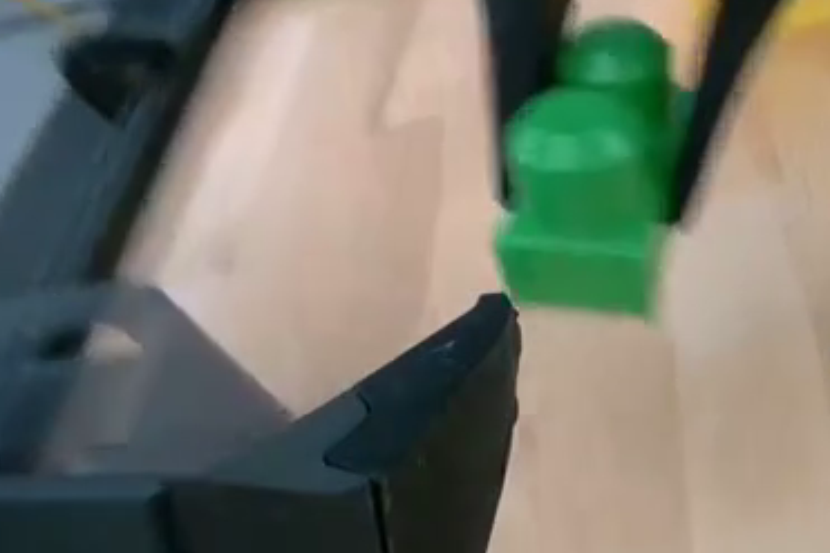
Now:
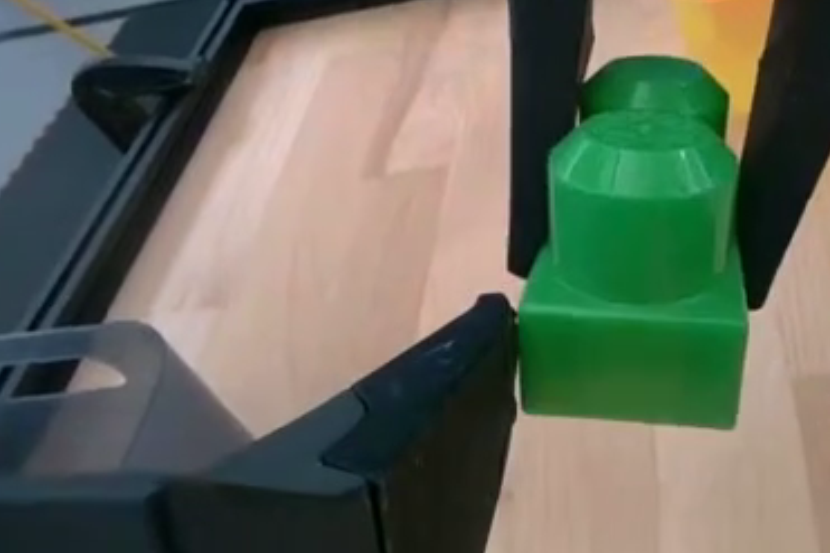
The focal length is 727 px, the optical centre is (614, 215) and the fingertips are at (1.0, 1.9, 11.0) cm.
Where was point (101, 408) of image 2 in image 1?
[117, 376]
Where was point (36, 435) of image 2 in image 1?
[57, 405]
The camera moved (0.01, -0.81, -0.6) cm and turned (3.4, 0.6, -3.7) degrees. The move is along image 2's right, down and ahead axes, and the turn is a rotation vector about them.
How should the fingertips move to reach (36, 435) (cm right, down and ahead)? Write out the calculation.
Match in image 1: (57, 405)
Lens distortion: small
Corrected for the turn = (57, 405) rotated by (-3.4, -0.6, 3.7) degrees = (23, 416)
Shift in y = 416 - 435 = -19 px
Pixels from centre = 416 - 215 = 201 px
Depth = (focal length * move down - pixels from centre * move ahead) / shift = (727 * (-0.81) - 201 * (-0.6)) / (-19) = (-588.87 - (-120.6)) / (-19) = -468.27 / (-19) = 24.6 cm
Right of the camera ~ -19.8 cm
Down from the camera ~ 7.5 cm
Offset = (right, down, depth) - fingertips = (-19.8, 7.5, 24.6) - (1.0, 1.9, 11.0) = (-20.8, 5.6, 13.6) cm
Would closing now pinch that exact spot? no
